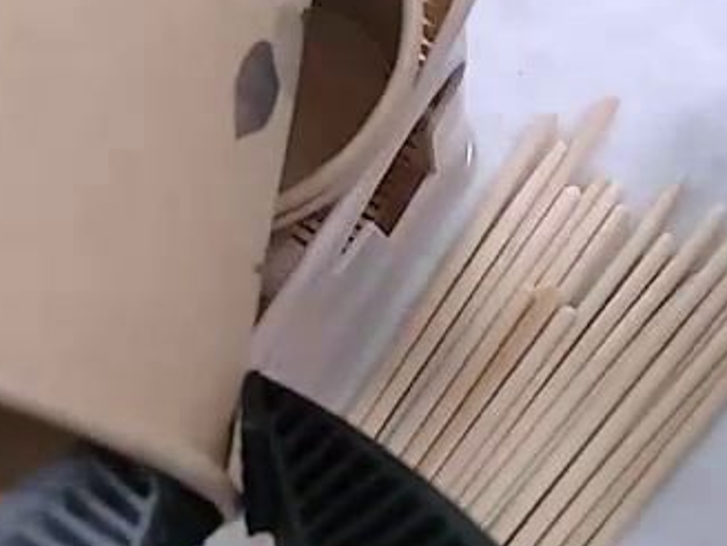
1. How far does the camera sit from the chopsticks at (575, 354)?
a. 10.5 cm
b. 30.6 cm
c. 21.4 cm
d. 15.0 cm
b.
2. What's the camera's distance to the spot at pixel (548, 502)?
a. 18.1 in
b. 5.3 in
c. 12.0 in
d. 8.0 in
c.
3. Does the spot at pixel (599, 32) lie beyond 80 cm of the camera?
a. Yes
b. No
b.
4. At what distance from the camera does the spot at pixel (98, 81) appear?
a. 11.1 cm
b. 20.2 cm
a.
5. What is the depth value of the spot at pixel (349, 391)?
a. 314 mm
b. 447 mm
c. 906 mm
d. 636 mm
a.
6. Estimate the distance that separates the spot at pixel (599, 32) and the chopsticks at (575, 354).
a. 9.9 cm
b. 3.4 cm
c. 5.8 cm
a.
